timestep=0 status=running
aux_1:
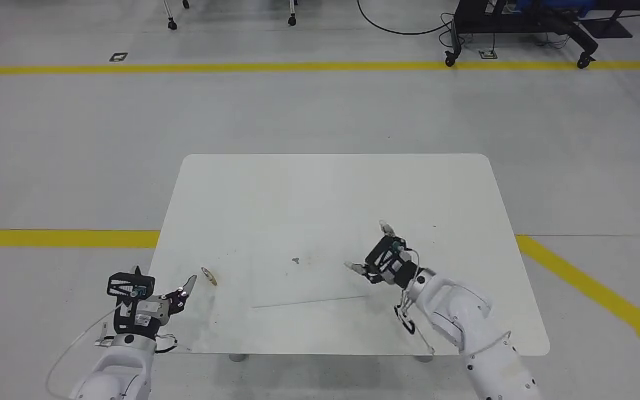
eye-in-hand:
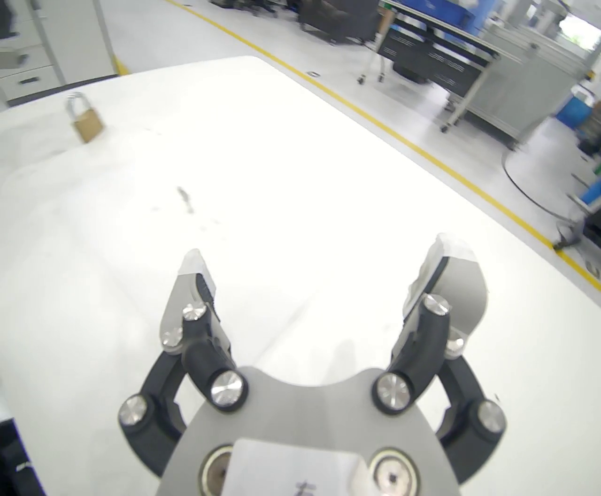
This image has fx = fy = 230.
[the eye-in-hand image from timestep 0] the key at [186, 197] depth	28.4 cm
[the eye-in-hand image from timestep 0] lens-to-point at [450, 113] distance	241.6 cm
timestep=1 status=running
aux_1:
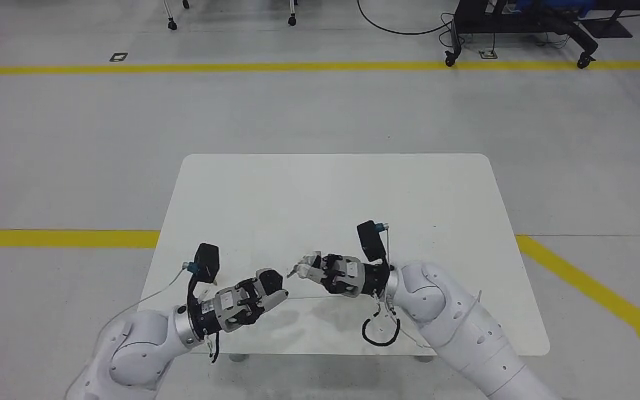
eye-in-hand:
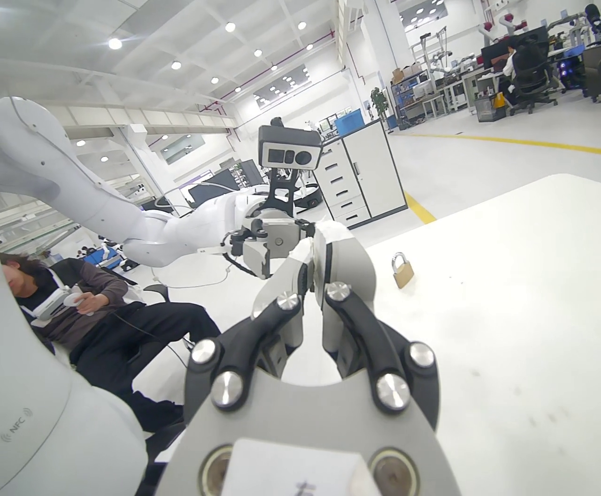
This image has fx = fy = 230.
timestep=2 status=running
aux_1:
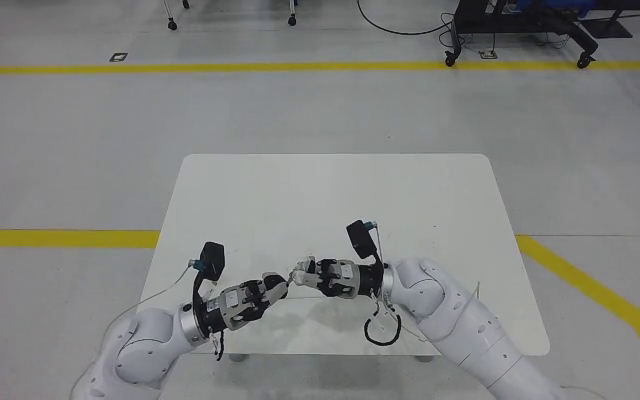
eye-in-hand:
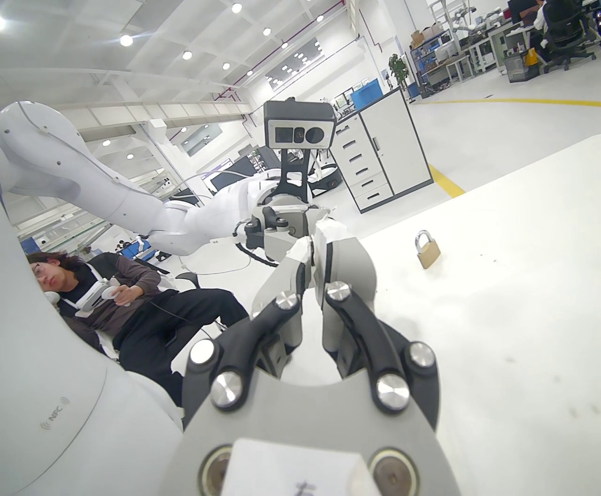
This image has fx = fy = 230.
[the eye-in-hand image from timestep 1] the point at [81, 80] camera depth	311.4 cm
